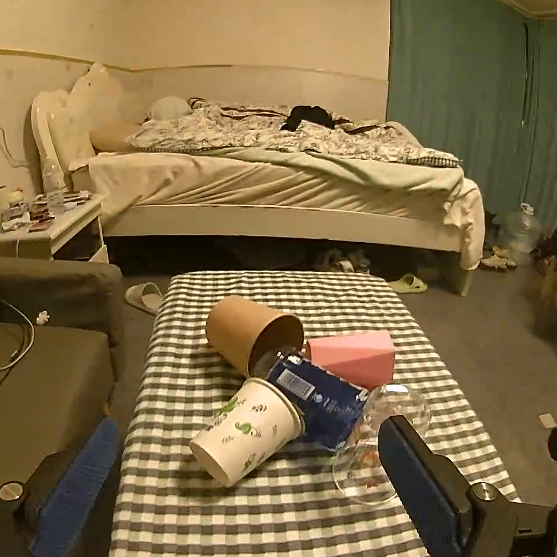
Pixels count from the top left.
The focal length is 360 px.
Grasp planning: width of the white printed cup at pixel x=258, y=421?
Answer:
roughly 5.8 centimetres
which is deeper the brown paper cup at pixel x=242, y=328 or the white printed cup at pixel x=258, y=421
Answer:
the brown paper cup
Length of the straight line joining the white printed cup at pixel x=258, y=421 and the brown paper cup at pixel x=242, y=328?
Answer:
roughly 11.5 centimetres
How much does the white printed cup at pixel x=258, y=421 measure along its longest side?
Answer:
roughly 9.2 centimetres
